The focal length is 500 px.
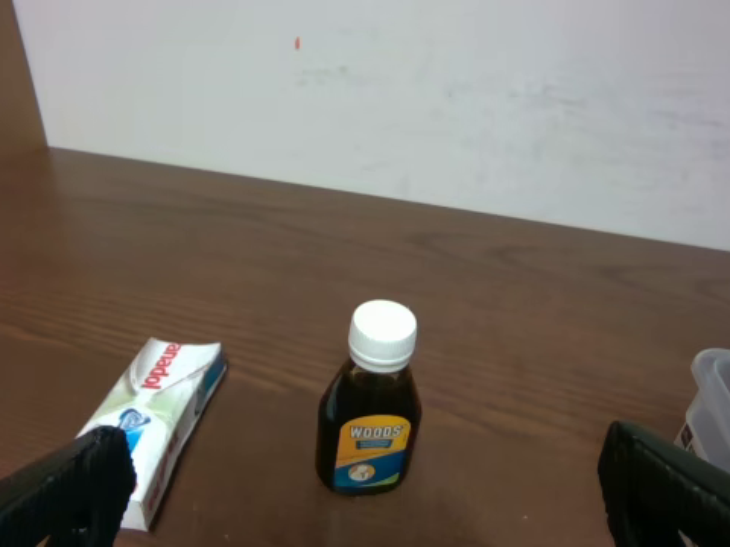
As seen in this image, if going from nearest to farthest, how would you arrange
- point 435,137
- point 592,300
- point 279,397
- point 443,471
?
point 443,471
point 279,397
point 592,300
point 435,137

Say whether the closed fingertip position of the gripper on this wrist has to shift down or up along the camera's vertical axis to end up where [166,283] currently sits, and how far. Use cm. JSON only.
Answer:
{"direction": "up", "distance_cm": 2.6}

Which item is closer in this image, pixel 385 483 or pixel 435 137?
pixel 385 483

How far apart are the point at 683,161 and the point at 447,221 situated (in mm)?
259

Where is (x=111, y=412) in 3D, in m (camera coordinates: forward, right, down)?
(0.262, -0.137, 0.075)

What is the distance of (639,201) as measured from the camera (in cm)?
56.4

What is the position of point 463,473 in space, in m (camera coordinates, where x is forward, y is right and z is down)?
(0.287, 0.057, 0.116)

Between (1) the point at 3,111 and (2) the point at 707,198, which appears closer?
(2) the point at 707,198

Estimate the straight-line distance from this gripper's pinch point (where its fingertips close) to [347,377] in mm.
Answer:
138

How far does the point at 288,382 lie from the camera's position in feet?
1.099

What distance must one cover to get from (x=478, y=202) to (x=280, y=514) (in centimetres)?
44.2

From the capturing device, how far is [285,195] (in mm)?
596

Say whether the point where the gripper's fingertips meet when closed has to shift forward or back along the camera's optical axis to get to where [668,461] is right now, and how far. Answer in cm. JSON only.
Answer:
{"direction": "back", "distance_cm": 1.8}

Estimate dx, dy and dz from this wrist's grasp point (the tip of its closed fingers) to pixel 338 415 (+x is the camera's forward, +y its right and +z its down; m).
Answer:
(0.141, -0.010, 0.034)

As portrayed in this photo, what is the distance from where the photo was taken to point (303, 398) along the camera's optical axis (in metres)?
0.323

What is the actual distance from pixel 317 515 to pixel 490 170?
1.436ft

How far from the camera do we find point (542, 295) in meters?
0.460

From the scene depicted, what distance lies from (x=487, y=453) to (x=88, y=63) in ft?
2.044

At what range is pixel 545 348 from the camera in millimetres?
394

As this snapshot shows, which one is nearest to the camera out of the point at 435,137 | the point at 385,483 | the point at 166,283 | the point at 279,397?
the point at 385,483

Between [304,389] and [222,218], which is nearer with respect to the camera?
[304,389]

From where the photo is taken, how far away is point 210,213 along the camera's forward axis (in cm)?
53.5

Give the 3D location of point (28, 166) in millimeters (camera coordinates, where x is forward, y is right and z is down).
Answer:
(599, -418, -133)

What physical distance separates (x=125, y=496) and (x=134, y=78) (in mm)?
619

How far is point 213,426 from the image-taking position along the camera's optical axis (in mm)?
297

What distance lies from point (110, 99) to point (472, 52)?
1.451 ft

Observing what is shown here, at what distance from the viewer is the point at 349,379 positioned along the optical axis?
0.758ft
